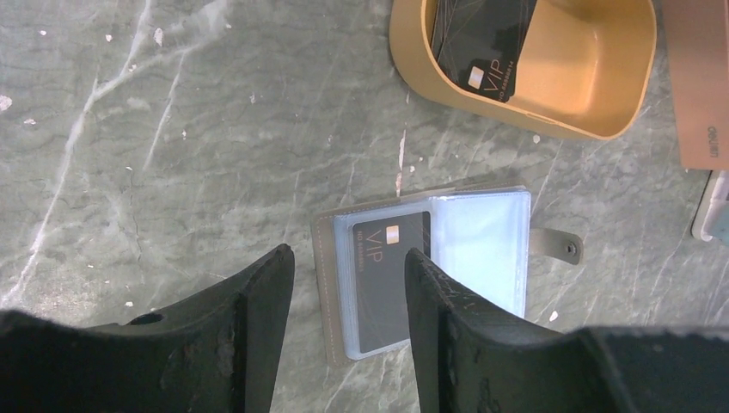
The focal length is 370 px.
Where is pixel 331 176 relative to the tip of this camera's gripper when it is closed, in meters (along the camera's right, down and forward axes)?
(-0.013, -0.036, 0.069)

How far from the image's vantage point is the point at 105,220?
6.90 inches

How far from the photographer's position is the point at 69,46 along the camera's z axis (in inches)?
6.24

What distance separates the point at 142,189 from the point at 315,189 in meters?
0.088

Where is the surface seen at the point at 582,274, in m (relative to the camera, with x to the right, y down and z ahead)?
(0.200, 0.060, 0.336)

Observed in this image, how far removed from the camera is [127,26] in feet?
0.544

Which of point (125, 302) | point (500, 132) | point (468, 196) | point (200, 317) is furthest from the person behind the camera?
point (500, 132)

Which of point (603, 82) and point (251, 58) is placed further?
point (603, 82)

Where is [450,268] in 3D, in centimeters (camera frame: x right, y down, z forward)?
(5.9, 4.1, 25.1)

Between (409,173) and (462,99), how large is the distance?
5.9 centimetres

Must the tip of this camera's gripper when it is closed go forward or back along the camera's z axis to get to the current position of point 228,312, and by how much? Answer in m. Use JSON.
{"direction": "back", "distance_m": 0.068}

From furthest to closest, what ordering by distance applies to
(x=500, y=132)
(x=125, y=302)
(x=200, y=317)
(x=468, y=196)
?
(x=500, y=132)
(x=468, y=196)
(x=125, y=302)
(x=200, y=317)

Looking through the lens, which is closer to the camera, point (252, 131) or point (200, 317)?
point (200, 317)

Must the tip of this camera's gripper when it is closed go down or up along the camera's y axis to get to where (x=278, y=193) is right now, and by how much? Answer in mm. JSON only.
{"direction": "up", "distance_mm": 26}

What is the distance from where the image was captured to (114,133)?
6.72 inches

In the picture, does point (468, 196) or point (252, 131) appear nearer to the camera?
point (252, 131)

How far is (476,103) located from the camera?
0.676ft

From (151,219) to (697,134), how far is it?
1.498 ft

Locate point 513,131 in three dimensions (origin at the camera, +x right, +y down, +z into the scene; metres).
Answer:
(0.110, -0.057, 0.272)

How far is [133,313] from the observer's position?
7.38 inches

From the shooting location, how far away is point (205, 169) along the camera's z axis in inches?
7.47

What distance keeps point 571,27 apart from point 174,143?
11.12 inches

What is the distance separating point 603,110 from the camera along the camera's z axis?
280 millimetres

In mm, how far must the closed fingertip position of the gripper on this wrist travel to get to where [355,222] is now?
67

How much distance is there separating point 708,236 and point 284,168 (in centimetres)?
46.9

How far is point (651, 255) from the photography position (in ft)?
1.239

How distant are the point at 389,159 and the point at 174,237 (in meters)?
0.130
